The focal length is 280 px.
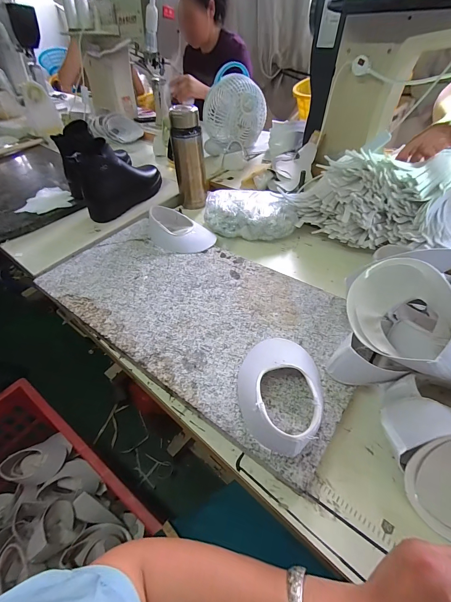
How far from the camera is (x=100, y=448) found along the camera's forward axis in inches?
41.28

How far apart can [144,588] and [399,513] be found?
0.862ft

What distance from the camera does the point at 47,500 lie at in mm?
775

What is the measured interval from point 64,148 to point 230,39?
102.0cm

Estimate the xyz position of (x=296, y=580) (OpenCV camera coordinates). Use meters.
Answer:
(0.061, 0.241, 0.246)

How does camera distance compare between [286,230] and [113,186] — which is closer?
[286,230]

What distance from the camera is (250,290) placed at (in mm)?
522

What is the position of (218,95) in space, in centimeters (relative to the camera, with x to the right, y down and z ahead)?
(-2.1, -64.6, 89.5)

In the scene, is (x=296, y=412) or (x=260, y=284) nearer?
(x=296, y=412)

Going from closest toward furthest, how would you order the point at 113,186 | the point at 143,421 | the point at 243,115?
the point at 113,186
the point at 243,115
the point at 143,421

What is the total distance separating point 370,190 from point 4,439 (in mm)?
1153

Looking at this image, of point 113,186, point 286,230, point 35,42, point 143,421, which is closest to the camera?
point 286,230

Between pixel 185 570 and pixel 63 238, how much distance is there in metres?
0.690

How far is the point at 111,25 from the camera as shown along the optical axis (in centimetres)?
107.2

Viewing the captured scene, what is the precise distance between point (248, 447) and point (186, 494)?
0.793m

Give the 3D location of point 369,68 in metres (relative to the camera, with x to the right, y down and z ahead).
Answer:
(0.341, -0.549, 0.672)

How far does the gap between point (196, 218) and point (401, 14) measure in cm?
62.1

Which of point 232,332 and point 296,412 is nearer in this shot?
point 296,412

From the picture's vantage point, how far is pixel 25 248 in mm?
679

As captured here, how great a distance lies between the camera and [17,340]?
1.575 m

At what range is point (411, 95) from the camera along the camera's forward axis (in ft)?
5.300

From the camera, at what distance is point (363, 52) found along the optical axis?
68.3cm

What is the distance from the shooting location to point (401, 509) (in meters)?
0.305
